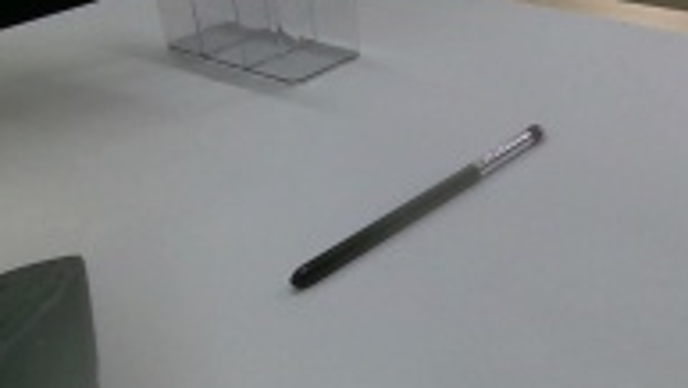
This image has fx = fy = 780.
How far away from the viewer does the surface at x=411, y=158 sit?
[A] 16.7 cm
[B] 77.6 cm
[C] 7.8 cm
[D] 36.0 cm
[D]

Tell me how far into the scene the surface at x=286, y=126 sits, measured from the camera.
[A] 86.4 cm
[B] 40.5 cm
[B]

Which is further into the scene, the surface at x=262, y=336 or the surface at x=411, y=12?
[A] the surface at x=262, y=336
[B] the surface at x=411, y=12
[B]

How far off is the surface at x=55, y=23 from whoever took this picture?
[A] 32.3 cm
[B] 60.8 cm
[B]

